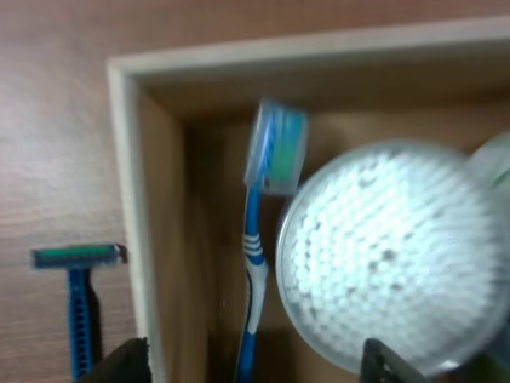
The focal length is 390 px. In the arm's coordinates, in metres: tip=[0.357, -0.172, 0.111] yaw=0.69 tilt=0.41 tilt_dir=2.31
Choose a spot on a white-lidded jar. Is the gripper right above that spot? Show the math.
White-lidded jar: pixel (396, 256)
Going straight down, the gripper lands at: (259, 278)
Offset right in the picture ≈ 0.047 m
Offset up in the picture ≈ 0.019 m
Picture right, in the arm's axes = (cos(yaw), sin(yaw)) = (cos(0.69), sin(0.69)) = (0.771, 0.637)
Picture up, in the arm's axes = (-sin(yaw), cos(yaw)) = (-0.637, 0.771)
Move = offset right × picture right + offset up × picture up = 0.047 × (0.771, 0.637) + 0.019 × (-0.637, 0.771) = (0.024, 0.045) m
Goal = tip + move = (0.357, -0.172) + (0.024, 0.045) = (0.381, -0.127) m
Distance to move = √(0.024² + 0.045²) = 0.051 m
Lined up (within 0.02 m)? 0.051 ≥ 0.02, so no
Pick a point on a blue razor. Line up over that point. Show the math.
Blue razor: pixel (81, 316)
Going straight down, the gripper lands at: (259, 278)
Offset right in the picture ≈ -0.100 m
Offset up in the picture ≈ -0.028 m
Picture right, in the arm's axes = (cos(yaw), sin(yaw)) = (cos(0.69), sin(0.69)) = (0.771, 0.637)
Picture up, in the arm's axes = (-sin(yaw), cos(yaw)) = (-0.637, 0.771)
Move = offset right × picture right + offset up × picture up = -0.100 × (0.771, 0.637) + (-0.028) × (-0.637, 0.771) = (-0.059, -0.085) m
Goal = tip + move = (0.357, -0.172) + (-0.059, -0.085) = (0.298, -0.257) m
Distance to move = √((-0.059)² + (-0.085)²) = 0.103 m
Lined up already (within 0.02 m)? 0.103 ≥ 0.02, so no
